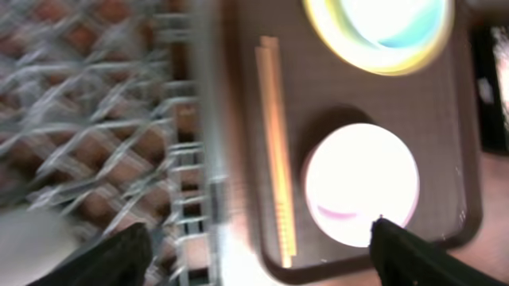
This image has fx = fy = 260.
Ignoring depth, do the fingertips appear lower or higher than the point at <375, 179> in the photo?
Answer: The fingertips are lower in the photo.
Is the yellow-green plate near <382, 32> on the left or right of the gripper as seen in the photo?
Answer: Right, as far as I can tell.
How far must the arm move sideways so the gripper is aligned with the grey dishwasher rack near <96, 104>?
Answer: Roughly 0.149 m to the left.
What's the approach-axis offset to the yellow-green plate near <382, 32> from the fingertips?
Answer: The yellow-green plate near <382, 32> is 0.264 m ahead.
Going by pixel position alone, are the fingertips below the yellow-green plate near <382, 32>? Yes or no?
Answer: Yes.
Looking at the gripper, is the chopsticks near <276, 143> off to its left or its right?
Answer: My answer: right.
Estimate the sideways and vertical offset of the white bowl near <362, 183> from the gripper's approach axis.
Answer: The in-plane displacement from the gripper axis to the white bowl near <362, 183> amounts to 0.122 m to the right and 0.099 m down.
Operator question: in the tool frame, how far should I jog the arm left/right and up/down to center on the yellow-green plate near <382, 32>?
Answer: Move the gripper 0.151 m to the right and 0.056 m up.
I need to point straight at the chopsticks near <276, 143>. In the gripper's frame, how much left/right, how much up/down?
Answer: The alignment correction needed for the chopsticks near <276, 143> in the tool frame is 0.022 m to the right and 0.051 m down.
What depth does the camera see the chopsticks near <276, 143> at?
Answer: Looks like 0.280 m.
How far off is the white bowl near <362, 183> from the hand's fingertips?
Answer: 0.236 m away.
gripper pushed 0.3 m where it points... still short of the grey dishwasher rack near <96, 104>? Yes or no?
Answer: No
